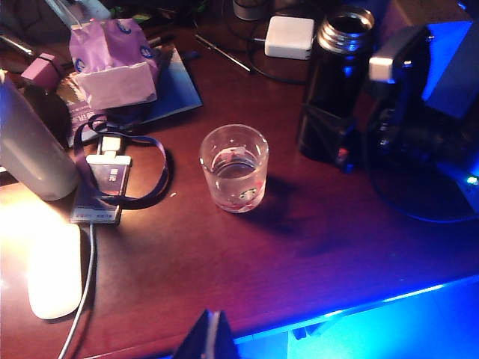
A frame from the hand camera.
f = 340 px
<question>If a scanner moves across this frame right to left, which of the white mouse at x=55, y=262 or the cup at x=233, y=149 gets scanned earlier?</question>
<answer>The cup.</answer>
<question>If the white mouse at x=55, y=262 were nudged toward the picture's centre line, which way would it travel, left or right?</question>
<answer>Right.</answer>
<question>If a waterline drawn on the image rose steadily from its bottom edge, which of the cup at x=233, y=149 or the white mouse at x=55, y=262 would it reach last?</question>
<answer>The cup.</answer>
